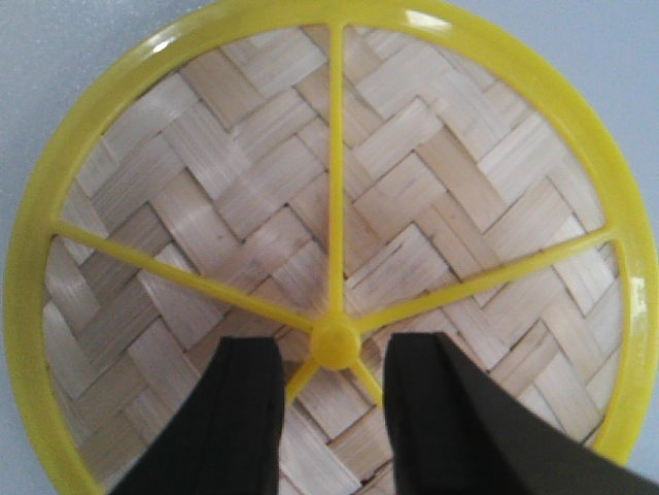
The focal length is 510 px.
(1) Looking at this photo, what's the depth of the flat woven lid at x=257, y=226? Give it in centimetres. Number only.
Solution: 15.2
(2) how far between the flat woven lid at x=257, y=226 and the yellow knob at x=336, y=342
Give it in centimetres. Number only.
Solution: 4.1
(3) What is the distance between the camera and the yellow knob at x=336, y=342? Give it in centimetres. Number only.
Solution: 14.3
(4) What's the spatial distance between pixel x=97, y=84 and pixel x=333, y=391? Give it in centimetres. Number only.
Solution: 12.2
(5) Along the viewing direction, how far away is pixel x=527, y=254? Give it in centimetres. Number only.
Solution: 15.8
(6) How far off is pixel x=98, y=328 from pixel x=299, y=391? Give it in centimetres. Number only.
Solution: 6.6
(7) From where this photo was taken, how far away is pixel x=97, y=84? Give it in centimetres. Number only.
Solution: 16.4
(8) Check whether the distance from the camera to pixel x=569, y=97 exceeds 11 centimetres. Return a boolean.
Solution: true
